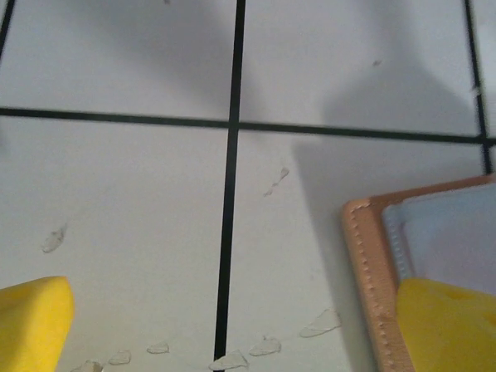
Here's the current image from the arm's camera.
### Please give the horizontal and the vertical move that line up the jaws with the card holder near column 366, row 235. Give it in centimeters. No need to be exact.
right: 5; up: 0

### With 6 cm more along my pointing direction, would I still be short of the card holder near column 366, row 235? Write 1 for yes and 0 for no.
0

